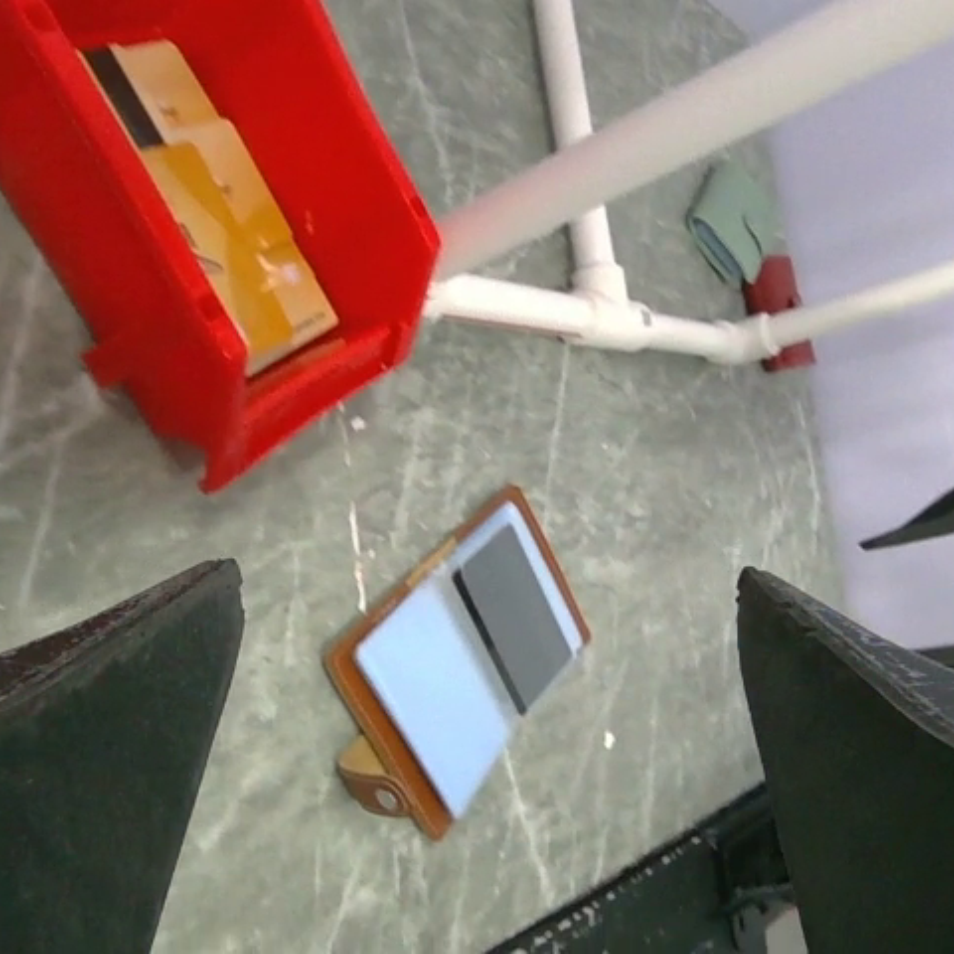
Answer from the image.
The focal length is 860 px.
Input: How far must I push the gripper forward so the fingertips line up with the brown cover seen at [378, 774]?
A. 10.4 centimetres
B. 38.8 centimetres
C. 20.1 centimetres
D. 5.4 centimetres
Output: D.
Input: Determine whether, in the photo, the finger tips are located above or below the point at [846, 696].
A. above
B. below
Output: A.
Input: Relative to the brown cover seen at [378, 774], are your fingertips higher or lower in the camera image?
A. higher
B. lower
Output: A.
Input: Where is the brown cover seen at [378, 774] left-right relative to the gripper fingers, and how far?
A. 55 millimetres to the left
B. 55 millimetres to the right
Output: A.
